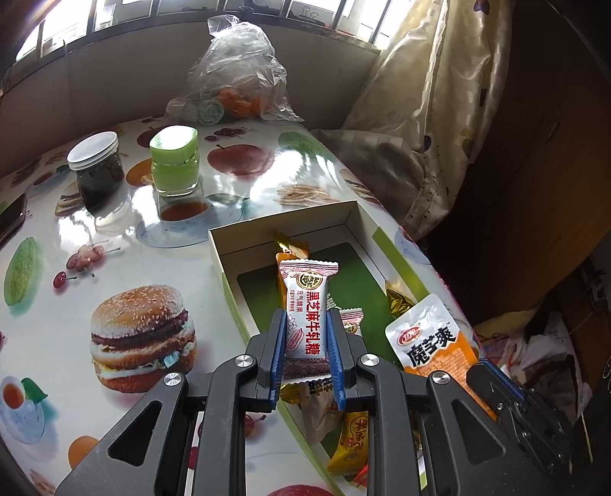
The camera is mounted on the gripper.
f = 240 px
**Determine the distance from the surface at (x=350, y=339) to the surface at (x=220, y=382). Give it in centimeters.**
Roughly 5.6 cm in a straight line.

**In this image, which is closer: the surface at (x=367, y=221) or the surface at (x=265, y=321)?**
Pretty sure it's the surface at (x=265, y=321).

**Let me check the distance from the surface at (x=265, y=321) to the surface at (x=335, y=147). Give it in centimeters.**
Looks like 51.2 cm.

**Of the surface at (x=419, y=358) and the surface at (x=187, y=195), which one is farther from the camera?**
The surface at (x=187, y=195) is the more distant one.

